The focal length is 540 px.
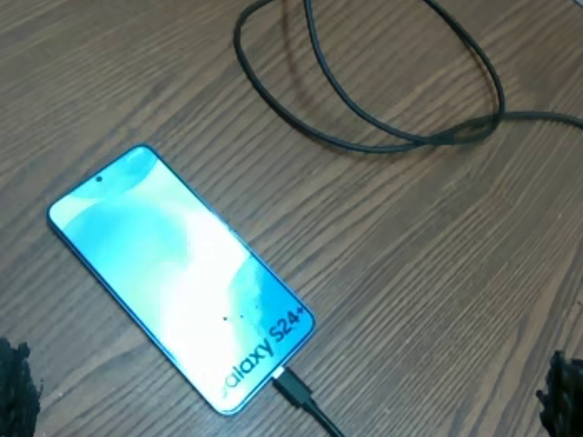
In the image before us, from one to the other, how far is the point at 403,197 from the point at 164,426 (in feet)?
0.676

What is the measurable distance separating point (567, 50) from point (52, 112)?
16.56 inches

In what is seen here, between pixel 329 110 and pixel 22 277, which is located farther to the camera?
pixel 329 110

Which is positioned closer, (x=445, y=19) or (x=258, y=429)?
(x=258, y=429)

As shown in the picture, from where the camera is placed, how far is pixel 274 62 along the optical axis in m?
0.396

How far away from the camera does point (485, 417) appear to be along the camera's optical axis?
325 millimetres

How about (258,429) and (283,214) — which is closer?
(258,429)

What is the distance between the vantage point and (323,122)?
384 millimetres

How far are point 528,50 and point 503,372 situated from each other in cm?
27.6

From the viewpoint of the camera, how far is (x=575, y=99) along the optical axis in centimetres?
44.4

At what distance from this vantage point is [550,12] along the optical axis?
0.481 metres

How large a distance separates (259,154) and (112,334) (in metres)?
0.145

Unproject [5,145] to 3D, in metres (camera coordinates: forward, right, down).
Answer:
(0.332, -0.176, -0.045)

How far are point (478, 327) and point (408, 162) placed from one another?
0.121 m

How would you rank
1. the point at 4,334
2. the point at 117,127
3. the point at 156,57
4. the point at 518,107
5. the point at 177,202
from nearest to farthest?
the point at 4,334 < the point at 177,202 < the point at 117,127 < the point at 156,57 < the point at 518,107

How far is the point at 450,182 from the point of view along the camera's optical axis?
38.5cm

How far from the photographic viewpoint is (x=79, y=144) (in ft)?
1.122

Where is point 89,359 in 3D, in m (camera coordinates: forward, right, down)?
(0.295, -0.108, 0.075)

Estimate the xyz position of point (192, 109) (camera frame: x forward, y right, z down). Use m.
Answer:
(0.368, -0.067, -0.075)

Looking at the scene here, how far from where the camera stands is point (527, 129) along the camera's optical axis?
419mm

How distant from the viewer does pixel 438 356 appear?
13.13 inches

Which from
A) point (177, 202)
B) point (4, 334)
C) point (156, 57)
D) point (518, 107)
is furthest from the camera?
point (518, 107)

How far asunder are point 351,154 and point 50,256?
0.664 ft
